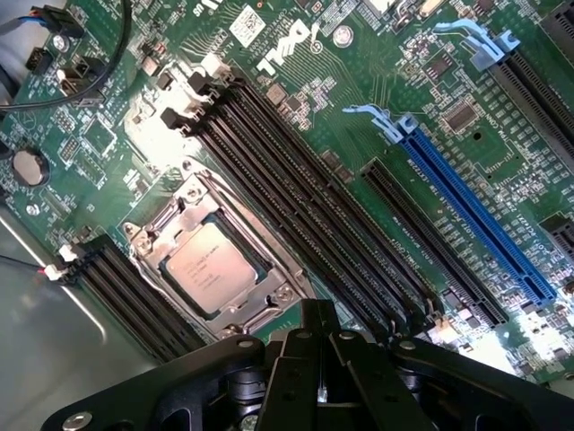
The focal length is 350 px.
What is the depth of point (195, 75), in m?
0.144
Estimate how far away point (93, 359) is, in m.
0.208
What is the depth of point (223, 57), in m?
0.158
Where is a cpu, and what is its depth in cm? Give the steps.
Position in the image: (208, 268)
Edge pixels: (183, 242), (234, 296)
Span in pixels = sqrt((234 - 183)^2 + (296 - 242)^2) = 74 px
Actual span: about 3.9 cm
Depth = focal length * actual span / span in pixels = 350 * 3.9 / 74 = 18.4 cm
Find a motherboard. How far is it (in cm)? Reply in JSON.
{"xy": [359, 118], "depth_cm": 15.0}
